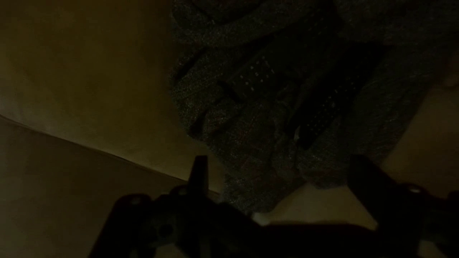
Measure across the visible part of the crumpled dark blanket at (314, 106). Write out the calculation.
Actual size ≈ 32.2 cm
Edges: (177, 106), (419, 106)
Apparent size = 419 - 177 = 242 px
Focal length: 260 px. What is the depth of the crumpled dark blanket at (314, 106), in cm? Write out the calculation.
Depth = focal length * actual size / apparent size = 260 * 32.2 / 242 = 34.6 cm
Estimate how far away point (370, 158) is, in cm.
37.2
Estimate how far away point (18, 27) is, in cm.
38.6
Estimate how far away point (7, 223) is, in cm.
55.5
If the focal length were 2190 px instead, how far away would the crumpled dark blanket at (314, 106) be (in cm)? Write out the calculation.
Depth = focal length * actual size / apparent size = 2190 * 32.2 / 242 = 291.4 cm
